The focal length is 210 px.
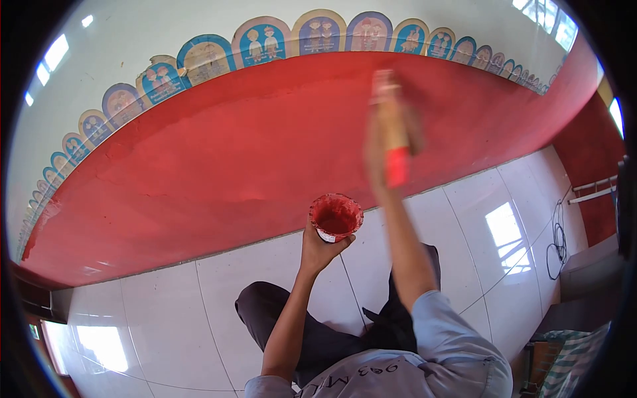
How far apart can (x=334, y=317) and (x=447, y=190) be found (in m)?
0.796

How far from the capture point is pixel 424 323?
24.6 centimetres

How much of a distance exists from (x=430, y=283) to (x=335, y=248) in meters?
0.189

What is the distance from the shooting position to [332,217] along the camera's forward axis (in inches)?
16.54

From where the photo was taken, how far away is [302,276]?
14.53 inches

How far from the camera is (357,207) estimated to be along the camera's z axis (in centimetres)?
38.1

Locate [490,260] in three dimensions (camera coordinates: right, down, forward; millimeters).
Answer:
(890, 277, 756)

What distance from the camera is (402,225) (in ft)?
1.026

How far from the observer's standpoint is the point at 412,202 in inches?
34.20

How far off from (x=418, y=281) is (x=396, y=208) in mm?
143

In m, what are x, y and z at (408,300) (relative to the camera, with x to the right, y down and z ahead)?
(0.170, 0.176, 0.332)

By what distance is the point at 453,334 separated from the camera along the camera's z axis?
191 millimetres

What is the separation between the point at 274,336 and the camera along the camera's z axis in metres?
0.342

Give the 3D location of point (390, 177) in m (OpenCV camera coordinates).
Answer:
(0.072, -0.030, 0.195)

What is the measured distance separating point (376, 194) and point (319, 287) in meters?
0.534

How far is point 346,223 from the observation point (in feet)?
1.385
